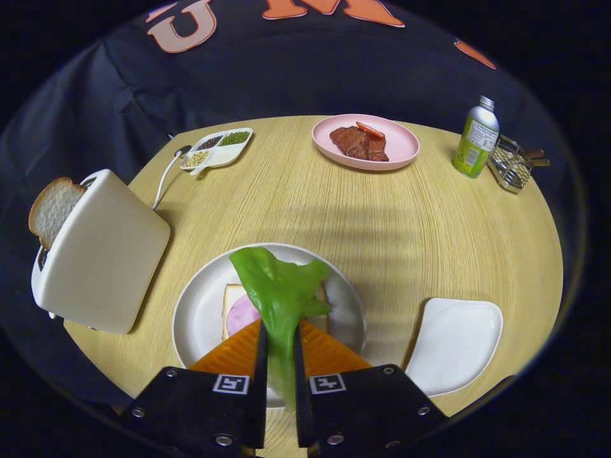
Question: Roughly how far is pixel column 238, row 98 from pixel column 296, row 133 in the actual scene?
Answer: roughly 37.0 cm

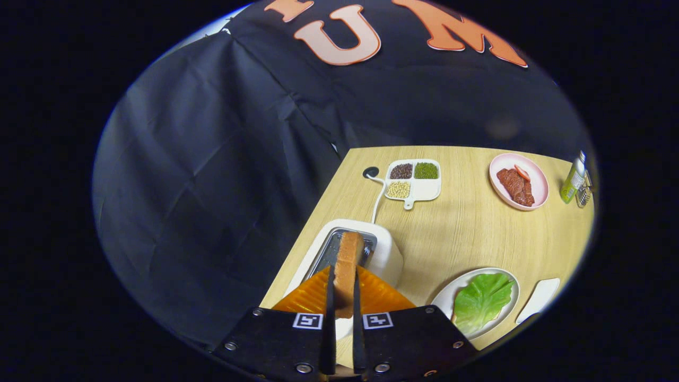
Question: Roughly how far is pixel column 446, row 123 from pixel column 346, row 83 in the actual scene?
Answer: roughly 45.9 cm

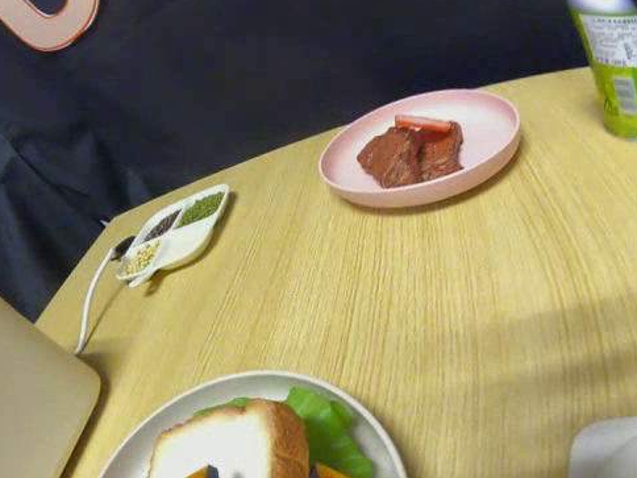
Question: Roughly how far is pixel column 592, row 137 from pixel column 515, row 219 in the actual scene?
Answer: roughly 14.6 cm

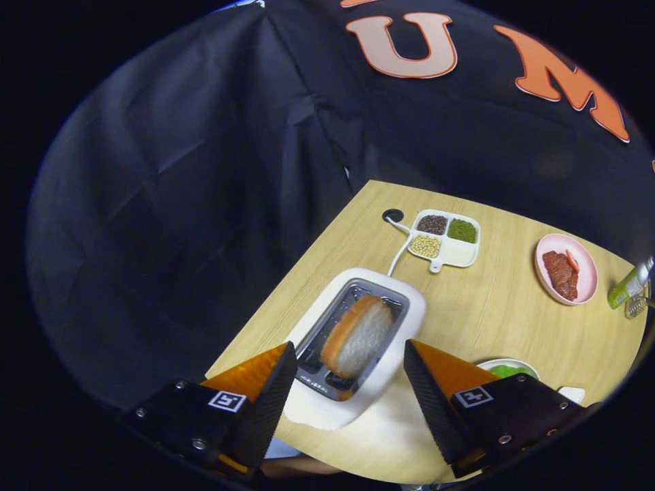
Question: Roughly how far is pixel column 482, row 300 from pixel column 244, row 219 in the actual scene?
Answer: roughly 81.7 cm

